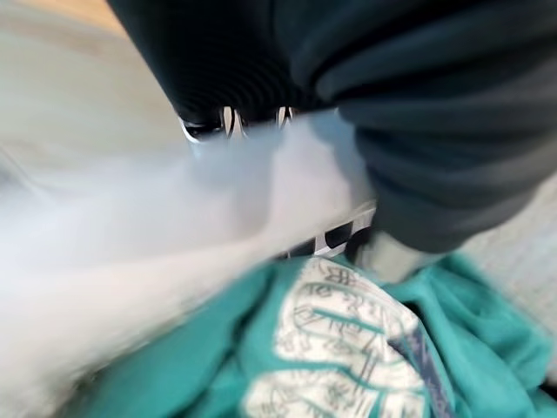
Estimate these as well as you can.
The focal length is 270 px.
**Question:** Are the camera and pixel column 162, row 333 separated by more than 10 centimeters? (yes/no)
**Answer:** No

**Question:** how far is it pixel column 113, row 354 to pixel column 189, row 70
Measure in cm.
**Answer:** Close to 8.0 centimeters.

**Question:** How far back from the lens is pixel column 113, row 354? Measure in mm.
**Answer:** Approximately 77 millimeters.

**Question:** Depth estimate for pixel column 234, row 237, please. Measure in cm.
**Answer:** Approximately 8.3 centimeters.

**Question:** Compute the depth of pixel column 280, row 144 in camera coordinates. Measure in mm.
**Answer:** 85 millimeters or so.

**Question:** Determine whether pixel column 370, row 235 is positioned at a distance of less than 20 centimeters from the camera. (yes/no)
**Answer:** Yes

